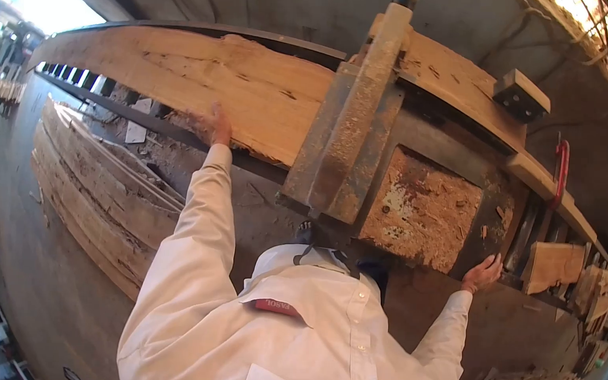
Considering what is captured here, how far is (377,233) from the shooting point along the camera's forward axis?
61.0 centimetres

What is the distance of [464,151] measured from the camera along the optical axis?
1.963ft

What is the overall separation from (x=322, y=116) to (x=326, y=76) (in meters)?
0.114

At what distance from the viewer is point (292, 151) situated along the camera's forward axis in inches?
22.45

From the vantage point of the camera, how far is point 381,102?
0.548m

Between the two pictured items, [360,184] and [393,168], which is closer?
[360,184]

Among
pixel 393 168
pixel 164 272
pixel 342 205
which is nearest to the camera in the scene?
pixel 164 272

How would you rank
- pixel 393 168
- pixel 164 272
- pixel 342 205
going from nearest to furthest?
pixel 164 272, pixel 342 205, pixel 393 168

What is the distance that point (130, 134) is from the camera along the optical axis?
5.685ft

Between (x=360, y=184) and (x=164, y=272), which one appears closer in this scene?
(x=164, y=272)

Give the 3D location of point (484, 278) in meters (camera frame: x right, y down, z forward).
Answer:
(0.521, 0.260, 0.523)

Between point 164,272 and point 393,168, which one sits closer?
point 164,272

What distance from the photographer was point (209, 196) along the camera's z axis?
0.440 meters

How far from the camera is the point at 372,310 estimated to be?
1.295 feet

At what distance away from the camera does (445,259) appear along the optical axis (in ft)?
1.940

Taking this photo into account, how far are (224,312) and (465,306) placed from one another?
0.585 m

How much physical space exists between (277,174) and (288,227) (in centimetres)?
97.1

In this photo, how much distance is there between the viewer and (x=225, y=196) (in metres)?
0.479

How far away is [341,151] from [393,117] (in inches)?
10.15

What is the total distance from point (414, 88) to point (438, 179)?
0.848ft

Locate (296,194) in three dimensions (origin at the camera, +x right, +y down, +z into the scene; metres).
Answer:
(-0.018, 0.011, 0.560)

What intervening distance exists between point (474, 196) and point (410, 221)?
0.220 meters

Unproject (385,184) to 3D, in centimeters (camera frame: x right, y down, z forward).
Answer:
(21.1, -1.4, 60.5)
